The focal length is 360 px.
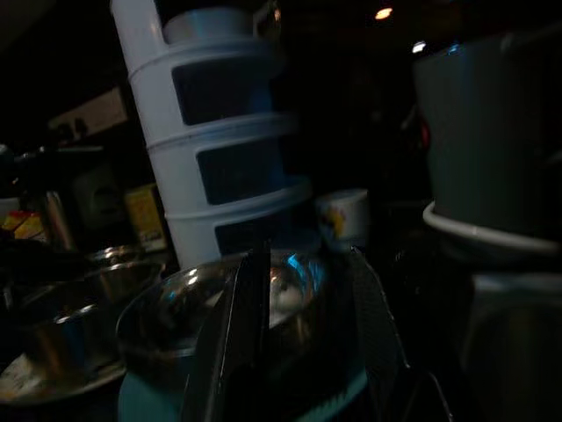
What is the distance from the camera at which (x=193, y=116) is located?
48.0cm

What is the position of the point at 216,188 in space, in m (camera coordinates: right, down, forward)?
(-0.092, -0.022, 0.492)

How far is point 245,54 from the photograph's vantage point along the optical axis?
0.450 meters

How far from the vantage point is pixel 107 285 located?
17.18 inches

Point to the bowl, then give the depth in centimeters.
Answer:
(201, 308), 31.6 centimeters

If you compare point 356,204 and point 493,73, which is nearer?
point 493,73

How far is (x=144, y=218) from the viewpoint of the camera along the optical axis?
765 mm

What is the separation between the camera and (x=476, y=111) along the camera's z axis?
1.193 feet

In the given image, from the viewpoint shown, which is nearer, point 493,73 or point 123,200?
point 493,73

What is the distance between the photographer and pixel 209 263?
350 millimetres

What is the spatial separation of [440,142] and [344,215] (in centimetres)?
17.0

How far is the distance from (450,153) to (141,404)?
381 millimetres

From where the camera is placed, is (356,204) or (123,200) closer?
(356,204)

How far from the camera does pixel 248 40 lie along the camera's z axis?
0.452 meters

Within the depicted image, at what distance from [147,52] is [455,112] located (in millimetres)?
373

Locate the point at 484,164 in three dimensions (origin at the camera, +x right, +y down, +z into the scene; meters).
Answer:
(0.213, -0.042, 0.372)

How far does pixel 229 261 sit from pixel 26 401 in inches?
8.71

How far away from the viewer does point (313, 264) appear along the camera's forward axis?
0.940ft
